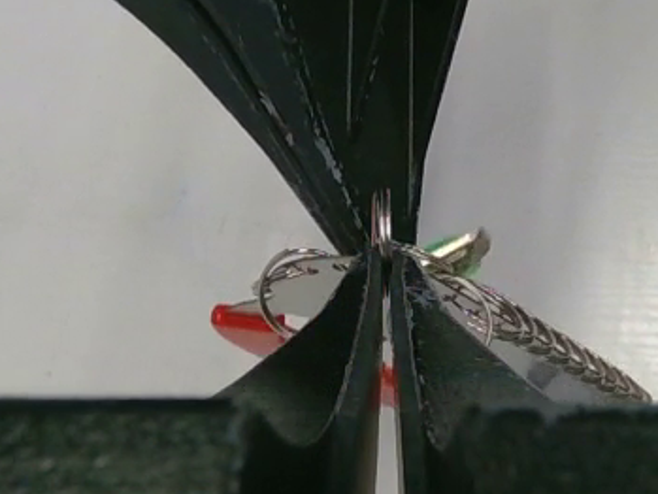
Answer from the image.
nearer item, the surface at 8,108 vs the surface at 140,195	the surface at 140,195
the surface at 425,146 distance from lens	7 in
the surface at 187,234 depth from viewpoint	16 in
range to the surface at 8,310	18 in
